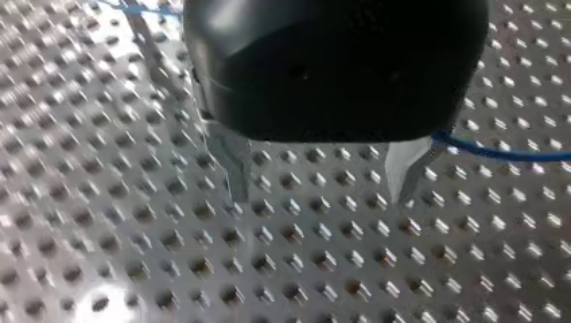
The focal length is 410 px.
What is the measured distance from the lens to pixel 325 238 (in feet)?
0.64

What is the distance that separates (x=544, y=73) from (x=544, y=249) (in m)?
0.11

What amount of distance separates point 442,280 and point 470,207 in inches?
1.59

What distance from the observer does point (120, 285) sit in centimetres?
18.5

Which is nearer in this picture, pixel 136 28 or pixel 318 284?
pixel 318 284

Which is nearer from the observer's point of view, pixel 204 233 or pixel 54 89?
pixel 204 233

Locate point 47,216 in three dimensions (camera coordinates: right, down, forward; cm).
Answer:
(-11.7, 2.0, 19.8)

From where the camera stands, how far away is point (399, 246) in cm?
19.4

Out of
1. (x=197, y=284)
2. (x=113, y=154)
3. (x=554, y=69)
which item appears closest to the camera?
(x=197, y=284)

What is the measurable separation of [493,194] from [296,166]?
100 millimetres

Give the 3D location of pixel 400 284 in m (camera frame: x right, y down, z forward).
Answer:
(0.050, 0.050, 0.187)

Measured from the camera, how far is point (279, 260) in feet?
0.63

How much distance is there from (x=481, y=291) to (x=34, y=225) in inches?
8.32

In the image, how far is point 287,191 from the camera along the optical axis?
20.5cm

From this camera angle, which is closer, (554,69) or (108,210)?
(108,210)

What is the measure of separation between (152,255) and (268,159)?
7.3 cm

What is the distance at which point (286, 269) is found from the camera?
18.9 cm

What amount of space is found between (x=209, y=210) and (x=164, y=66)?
9.4 cm

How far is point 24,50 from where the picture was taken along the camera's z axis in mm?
241

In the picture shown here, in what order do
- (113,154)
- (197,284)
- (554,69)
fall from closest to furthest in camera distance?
(197,284) → (113,154) → (554,69)

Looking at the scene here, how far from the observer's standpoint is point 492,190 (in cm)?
20.7

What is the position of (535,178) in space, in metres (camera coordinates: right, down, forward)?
(0.125, 0.002, 0.210)

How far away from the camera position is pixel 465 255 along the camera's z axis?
193mm
